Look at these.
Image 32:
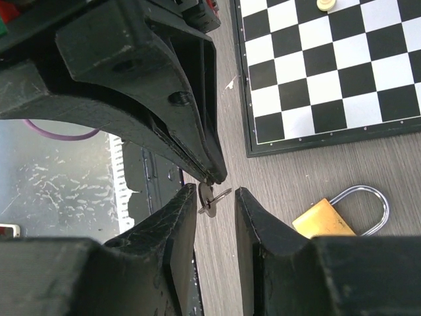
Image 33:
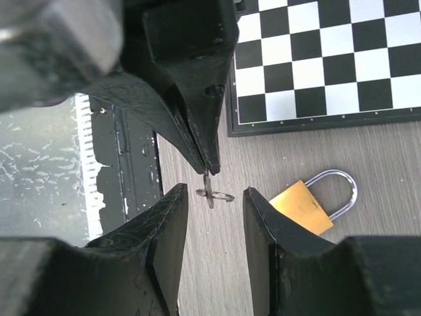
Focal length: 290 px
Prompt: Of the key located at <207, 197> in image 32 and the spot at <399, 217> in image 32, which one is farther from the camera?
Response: spot at <399, 217> in image 32

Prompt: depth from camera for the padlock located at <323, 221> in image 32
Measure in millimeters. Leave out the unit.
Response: 319

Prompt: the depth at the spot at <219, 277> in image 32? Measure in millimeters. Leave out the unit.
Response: 385

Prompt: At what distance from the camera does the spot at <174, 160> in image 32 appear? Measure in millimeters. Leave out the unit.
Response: 145

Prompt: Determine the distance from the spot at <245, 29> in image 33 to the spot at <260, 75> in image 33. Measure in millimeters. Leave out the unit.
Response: 66

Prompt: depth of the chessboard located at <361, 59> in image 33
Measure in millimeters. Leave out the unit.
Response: 322

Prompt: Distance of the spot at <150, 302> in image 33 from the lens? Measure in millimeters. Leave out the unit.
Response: 71

